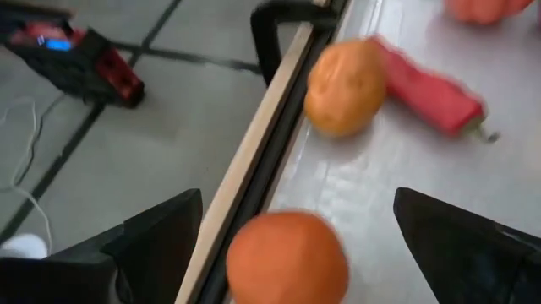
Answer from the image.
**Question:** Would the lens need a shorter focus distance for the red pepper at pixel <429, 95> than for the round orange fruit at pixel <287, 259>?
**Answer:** no

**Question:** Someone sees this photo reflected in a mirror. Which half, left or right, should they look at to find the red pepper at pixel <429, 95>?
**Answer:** left

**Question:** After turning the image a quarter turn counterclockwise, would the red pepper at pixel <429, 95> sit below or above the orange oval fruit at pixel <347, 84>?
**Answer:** above

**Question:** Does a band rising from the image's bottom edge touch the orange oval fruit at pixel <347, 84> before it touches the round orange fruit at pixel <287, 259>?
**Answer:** no

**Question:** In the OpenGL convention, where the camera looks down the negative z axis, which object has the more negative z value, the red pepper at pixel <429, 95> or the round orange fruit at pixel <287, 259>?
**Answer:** the red pepper

